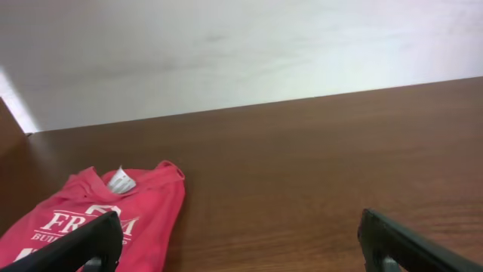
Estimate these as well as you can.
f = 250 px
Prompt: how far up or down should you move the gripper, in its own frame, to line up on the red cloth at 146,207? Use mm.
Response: 142 mm down

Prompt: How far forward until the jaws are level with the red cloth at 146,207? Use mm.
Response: Roughly 165 mm

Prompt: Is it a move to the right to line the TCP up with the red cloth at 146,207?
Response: No

